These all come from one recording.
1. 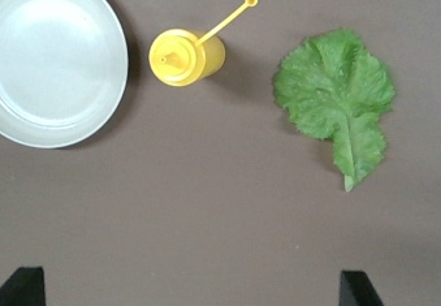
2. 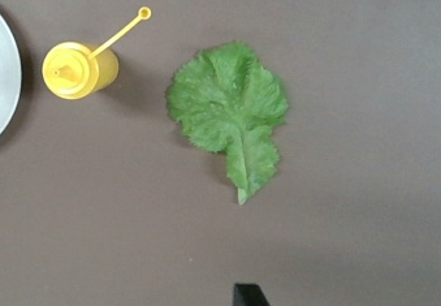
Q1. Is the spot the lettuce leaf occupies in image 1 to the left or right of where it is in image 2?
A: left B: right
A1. B

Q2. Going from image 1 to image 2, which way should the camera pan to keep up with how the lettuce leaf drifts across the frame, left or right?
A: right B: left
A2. B

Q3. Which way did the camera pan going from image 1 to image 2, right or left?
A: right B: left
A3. A

